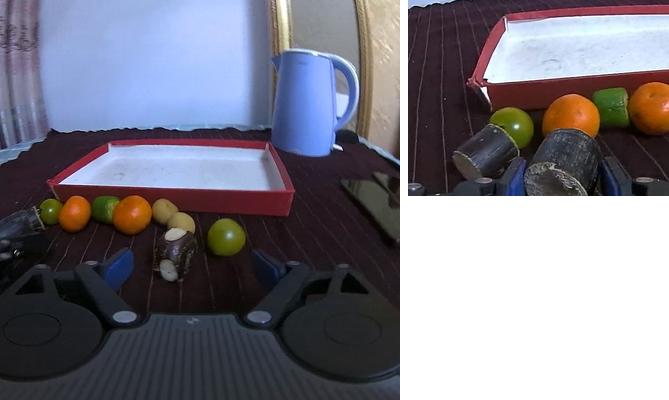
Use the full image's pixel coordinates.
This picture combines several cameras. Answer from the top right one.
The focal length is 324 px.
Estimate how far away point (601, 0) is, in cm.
60.9
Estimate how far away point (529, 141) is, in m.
0.24
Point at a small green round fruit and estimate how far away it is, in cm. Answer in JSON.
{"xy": [517, 127], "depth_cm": 23.0}
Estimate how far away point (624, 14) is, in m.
0.44
